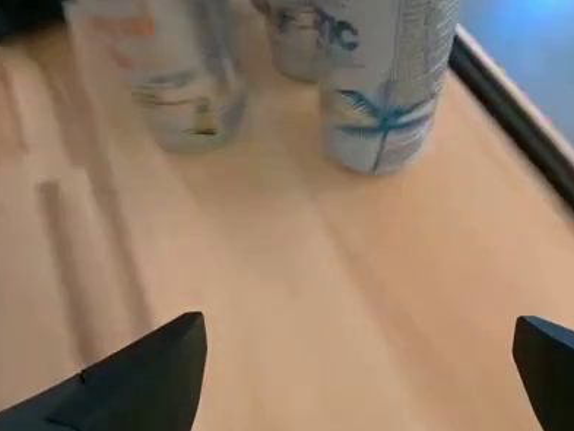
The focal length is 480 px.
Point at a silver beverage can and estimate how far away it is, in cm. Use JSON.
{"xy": [384, 25], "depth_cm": 16.3}
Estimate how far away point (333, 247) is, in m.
0.225
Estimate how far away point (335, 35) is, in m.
0.174
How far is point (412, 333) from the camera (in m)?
0.205
